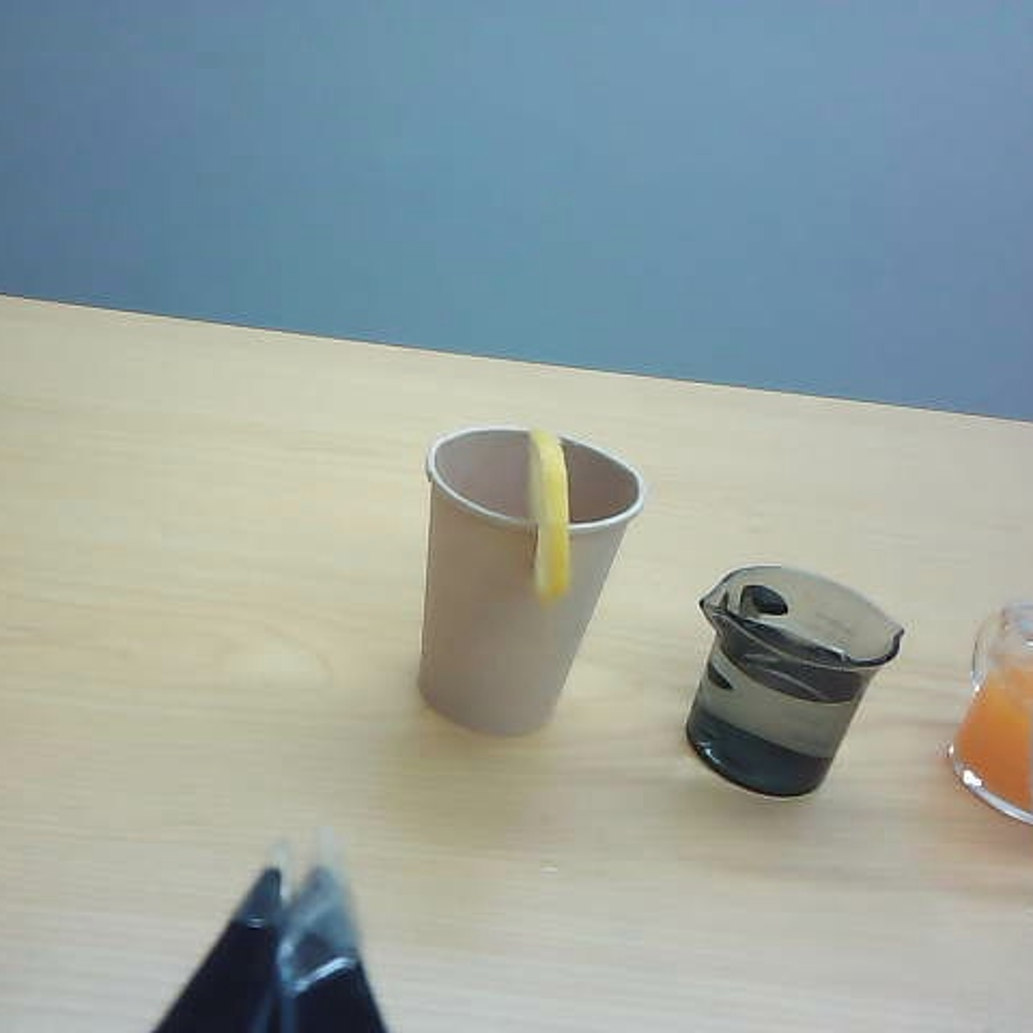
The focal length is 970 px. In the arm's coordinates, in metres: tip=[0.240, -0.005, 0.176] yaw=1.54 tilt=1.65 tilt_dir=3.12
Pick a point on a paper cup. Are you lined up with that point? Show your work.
Paper cup: at (508, 584)
Spot straight below the gripper: below the picture
Gap right in the picture ≈ 0.051 m
Gap up in the picture ≈ 0.200 m
Picture right, in the arm's axes = (cos(yaw), sin(yaw)) = (cos(1.54), sin(1.54)) = (0.031, 1.000)
Picture up, in the arm's axes = (-sin(yaw), cos(yaw)) = (-1.000, 0.031)
Move = gap right × picture right + gap up × picture up = 0.051 × (0.031, 1.000) + 0.200 × (-1.000, 0.031) = (-0.198, 0.057) m
Target = tip + move = (0.240, -0.005) + (-0.198, 0.057) = (0.042, 0.052) m
Length of the move = √((-0.198)² + 0.057²) = 0.206 m
Lined up (within 0.02 m)? 0.206 ≥ 0.02, so no
